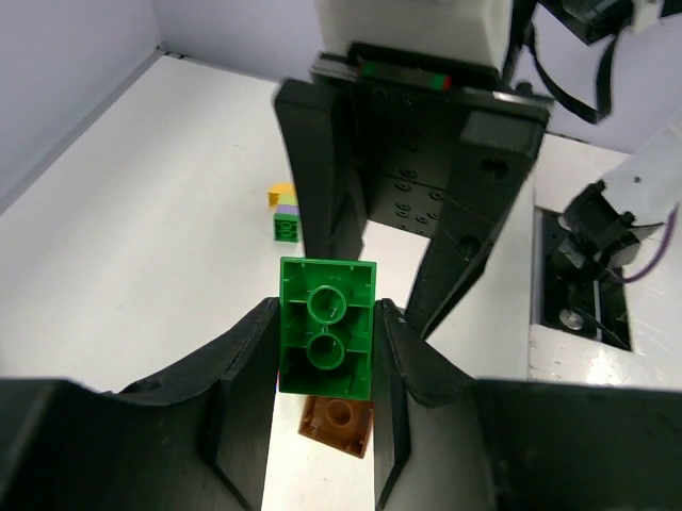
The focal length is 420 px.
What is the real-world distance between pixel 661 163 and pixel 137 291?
22.57 inches

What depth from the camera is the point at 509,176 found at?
4.79 inches

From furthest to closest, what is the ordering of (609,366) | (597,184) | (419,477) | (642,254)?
(642,254) > (609,366) > (597,184) > (419,477)

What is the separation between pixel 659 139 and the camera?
393 millimetres

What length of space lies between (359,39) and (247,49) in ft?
2.398

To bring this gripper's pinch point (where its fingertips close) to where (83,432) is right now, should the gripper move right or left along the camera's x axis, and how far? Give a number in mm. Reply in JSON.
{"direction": "left", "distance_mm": 20}

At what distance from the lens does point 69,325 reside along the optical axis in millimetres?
467

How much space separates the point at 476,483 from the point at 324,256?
132 millimetres

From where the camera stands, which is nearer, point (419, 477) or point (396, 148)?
point (419, 477)

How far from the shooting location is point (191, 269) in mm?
520

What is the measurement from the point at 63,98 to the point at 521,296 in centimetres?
71.7

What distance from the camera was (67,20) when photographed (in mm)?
586

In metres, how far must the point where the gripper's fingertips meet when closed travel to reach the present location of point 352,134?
0.065

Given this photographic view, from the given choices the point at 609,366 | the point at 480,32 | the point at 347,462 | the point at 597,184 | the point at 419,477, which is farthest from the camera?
the point at 609,366

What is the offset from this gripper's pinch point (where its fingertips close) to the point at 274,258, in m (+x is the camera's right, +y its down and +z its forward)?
(-0.075, -0.022, 0.392)

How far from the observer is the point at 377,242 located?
0.568m

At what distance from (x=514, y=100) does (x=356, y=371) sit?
9.7 cm

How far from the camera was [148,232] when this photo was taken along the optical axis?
1.791 ft

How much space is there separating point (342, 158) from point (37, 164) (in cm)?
63.3

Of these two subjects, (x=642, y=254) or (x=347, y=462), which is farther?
(x=642, y=254)

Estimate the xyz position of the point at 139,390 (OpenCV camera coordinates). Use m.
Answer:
(-0.033, 0.022, 0.070)

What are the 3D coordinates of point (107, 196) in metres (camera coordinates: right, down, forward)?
(-0.319, -0.091, 0.574)

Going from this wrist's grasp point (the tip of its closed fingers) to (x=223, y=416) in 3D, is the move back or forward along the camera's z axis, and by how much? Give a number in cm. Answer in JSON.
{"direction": "back", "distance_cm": 7.4}

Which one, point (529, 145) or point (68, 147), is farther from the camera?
point (68, 147)

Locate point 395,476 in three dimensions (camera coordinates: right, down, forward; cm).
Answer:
(1.1, 4.0, 7.7)

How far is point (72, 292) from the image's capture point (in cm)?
49.0

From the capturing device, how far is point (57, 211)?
0.553 metres
